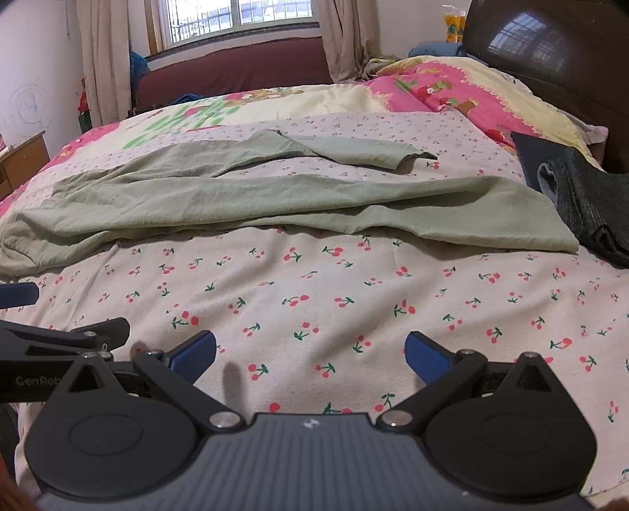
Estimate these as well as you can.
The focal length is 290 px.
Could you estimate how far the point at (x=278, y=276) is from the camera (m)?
Looks like 0.233 meters.

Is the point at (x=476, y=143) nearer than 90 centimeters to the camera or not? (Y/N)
Y.

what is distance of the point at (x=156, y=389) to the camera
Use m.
0.066 meters or so.

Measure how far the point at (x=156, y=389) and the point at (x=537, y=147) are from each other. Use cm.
Just about 60.2 centimeters.

